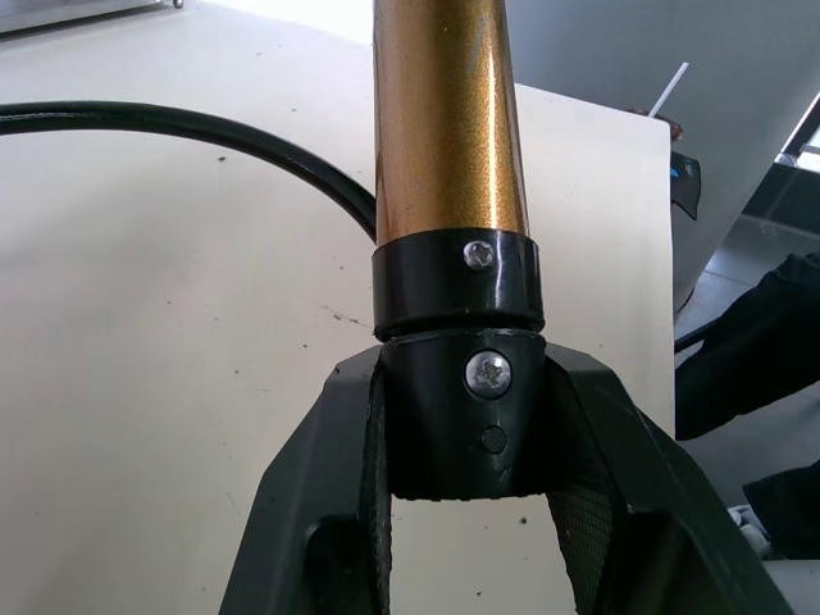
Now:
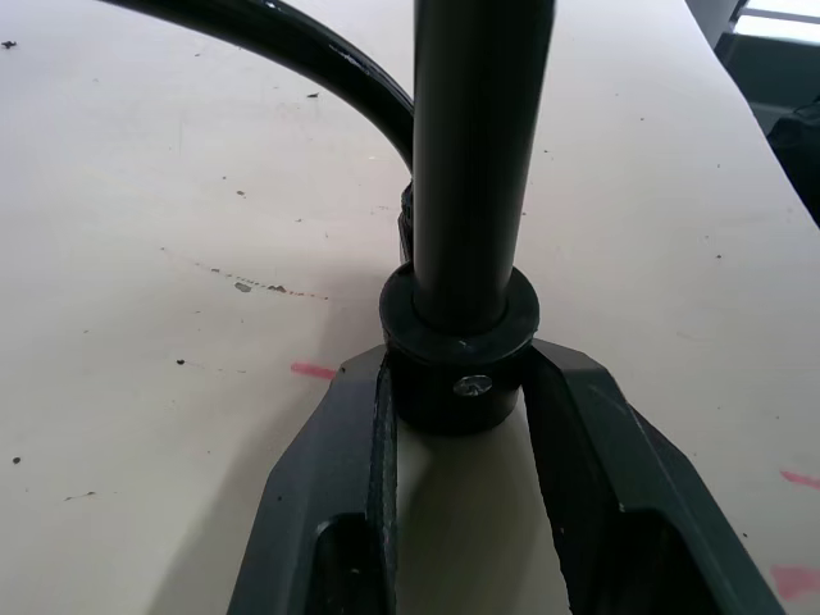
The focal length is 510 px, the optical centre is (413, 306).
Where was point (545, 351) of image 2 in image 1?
on the gripper
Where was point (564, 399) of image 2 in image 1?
on the gripper
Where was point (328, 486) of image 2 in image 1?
on the gripper
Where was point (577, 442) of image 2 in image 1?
on the gripper
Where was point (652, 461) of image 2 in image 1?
on the gripper
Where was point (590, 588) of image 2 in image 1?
on the gripper
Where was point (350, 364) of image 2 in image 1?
on the gripper
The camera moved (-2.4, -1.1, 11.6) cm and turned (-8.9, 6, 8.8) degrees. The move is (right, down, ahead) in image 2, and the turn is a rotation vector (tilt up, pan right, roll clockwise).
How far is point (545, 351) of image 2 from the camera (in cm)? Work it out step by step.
In image 1: it moves with the camera, so can't triangulate
Estimated depth ~ 8.6 cm
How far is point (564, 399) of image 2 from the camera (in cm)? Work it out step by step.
In image 1: it moves with the camera, so can't triangulate
Estimated depth ~ 7.3 cm
